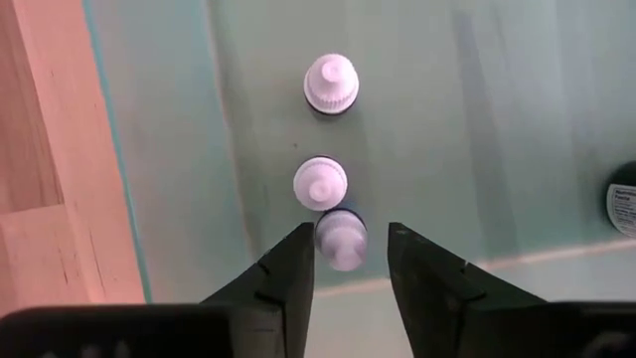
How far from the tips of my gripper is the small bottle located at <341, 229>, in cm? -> 0.7 cm.
